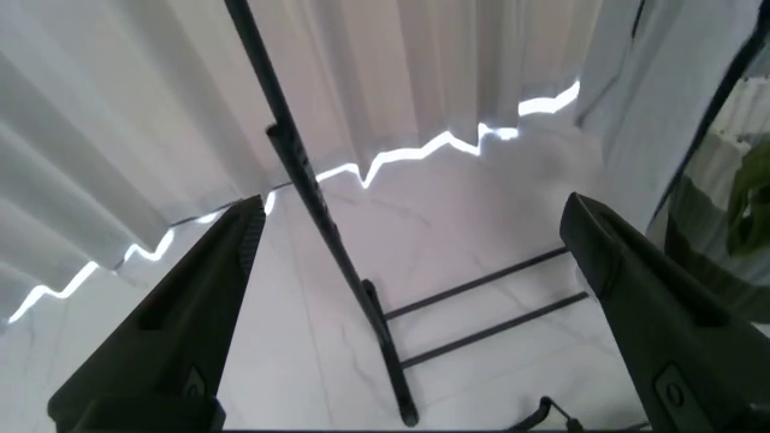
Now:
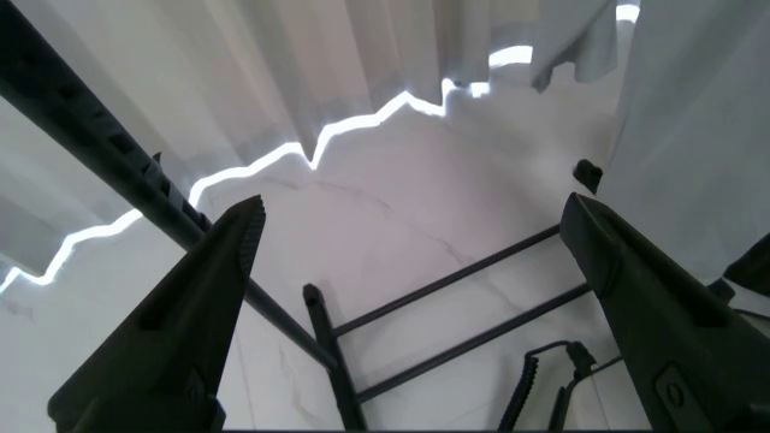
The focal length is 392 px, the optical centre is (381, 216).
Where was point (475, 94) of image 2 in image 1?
[505, 137]
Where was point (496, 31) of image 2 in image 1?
[525, 87]
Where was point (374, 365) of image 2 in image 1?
[414, 342]
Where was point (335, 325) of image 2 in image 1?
[385, 311]
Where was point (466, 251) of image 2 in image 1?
[489, 263]
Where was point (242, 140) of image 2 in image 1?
[313, 158]
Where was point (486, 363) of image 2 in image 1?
[500, 347]
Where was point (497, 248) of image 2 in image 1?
[514, 262]
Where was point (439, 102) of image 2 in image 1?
[475, 143]
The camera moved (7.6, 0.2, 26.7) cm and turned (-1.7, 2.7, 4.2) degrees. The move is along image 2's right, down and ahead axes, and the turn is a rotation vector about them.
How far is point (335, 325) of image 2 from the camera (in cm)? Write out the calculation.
In image 1: (385, 311)
Lens distortion: small
Corrected for the turn = (385, 311) rotated by (1.7, -2.7, -4.2) degrees = (373, 299)
Parallax in x = 373 - 335 = 38 px
Pixels from centre = 373 - 381 = -8 px
Depth = (focal length · move right - pixels from centre · move ahead) / parallax = (392 · 7.6 - (-8) · 26.7) / 38 = (2979.2 - (-213.6)) / 38 = 3192.8 / 38 = 84.0 cm
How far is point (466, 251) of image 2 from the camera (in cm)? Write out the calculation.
In image 1: (489, 263)
Lens distortion: small
Corrected for the turn = (489, 263) rotated by (1.7, -2.7, -4.2) degrees = (472, 244)
Parallax in y = 244 - 251 = -7 px, too small to triangulate
Estimated depth ≈ 88.5 cm
